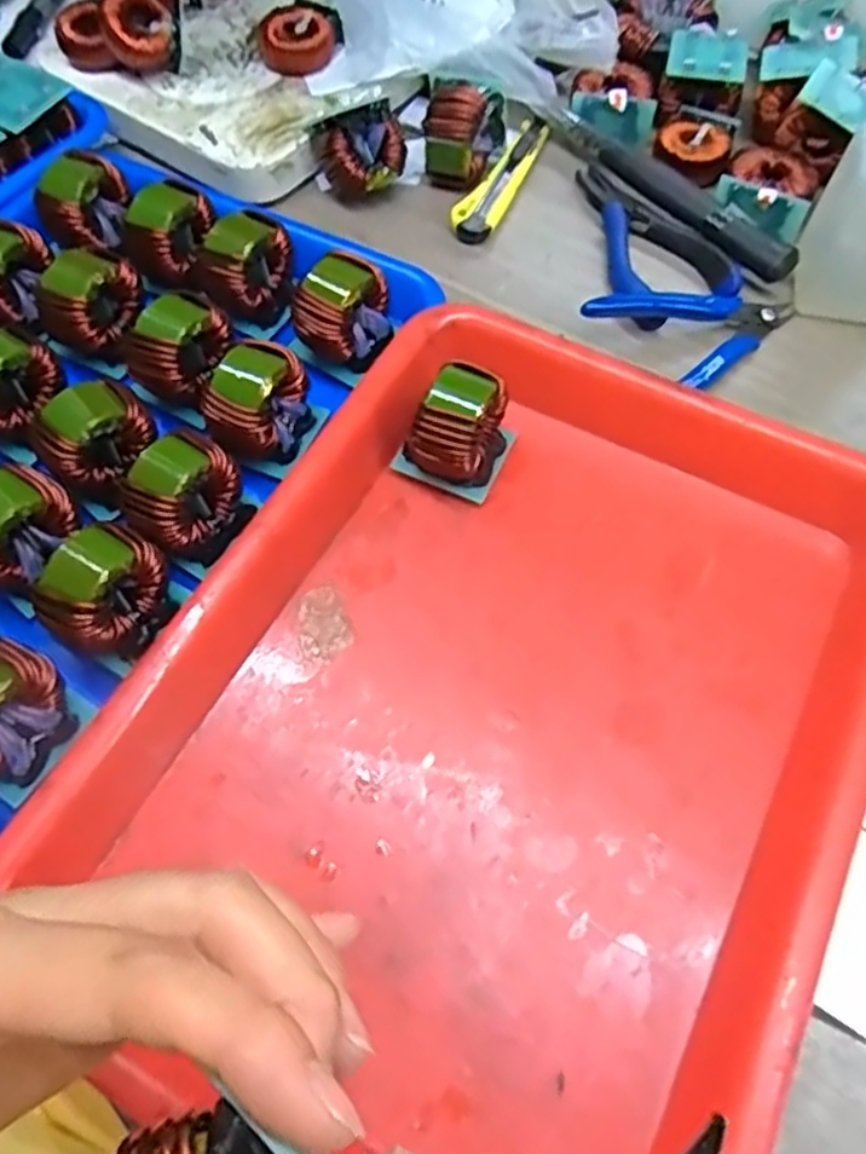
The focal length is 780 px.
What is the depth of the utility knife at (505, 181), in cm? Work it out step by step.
Edges: (549, 127), (457, 238)
Physical size parallel to the image plane ~ 8.7 cm
Size in pixels = sqrt((549 - 457)**2 + (238 - 127)**2) = 144 px
Depth = focal length * physical size / size in pixels = 780 * 8.7 / 144 = 47.1 cm
